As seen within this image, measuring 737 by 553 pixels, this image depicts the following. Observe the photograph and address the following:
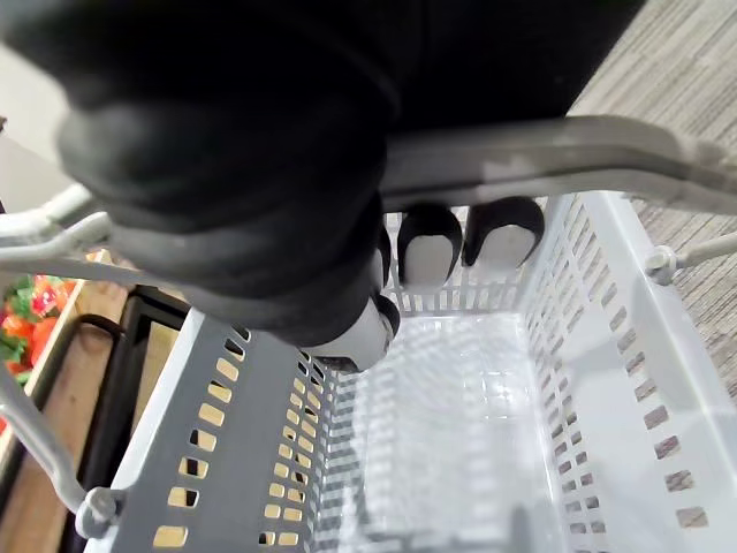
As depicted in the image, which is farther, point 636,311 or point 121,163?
point 636,311

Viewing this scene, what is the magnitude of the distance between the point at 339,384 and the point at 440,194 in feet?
1.095

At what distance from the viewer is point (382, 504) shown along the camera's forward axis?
0.316m

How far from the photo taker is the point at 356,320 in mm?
85

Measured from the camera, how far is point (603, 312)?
20.9 centimetres

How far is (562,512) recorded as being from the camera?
0.271 meters

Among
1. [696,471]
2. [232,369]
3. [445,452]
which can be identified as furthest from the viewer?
[445,452]

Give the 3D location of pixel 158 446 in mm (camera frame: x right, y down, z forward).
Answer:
(-104, 81, 180)

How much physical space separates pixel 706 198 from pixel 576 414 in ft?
0.757

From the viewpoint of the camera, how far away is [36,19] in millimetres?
36

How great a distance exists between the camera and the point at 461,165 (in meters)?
0.066

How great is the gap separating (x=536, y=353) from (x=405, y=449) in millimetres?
155

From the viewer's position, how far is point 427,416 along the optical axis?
34.9cm

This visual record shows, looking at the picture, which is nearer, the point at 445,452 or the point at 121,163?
the point at 121,163

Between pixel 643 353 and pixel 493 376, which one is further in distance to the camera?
pixel 493 376

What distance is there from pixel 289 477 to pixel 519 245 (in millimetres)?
275

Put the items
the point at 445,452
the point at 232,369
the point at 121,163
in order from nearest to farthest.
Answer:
the point at 121,163, the point at 232,369, the point at 445,452

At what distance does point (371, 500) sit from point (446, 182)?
0.331 metres

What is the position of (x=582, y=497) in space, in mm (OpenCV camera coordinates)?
(155, 144, 241)

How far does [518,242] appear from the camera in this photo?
8.7 cm

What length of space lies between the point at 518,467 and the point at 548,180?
0.311 metres

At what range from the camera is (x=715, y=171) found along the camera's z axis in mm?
68

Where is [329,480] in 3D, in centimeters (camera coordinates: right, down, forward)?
(-2.8, 18.4, 33.6)
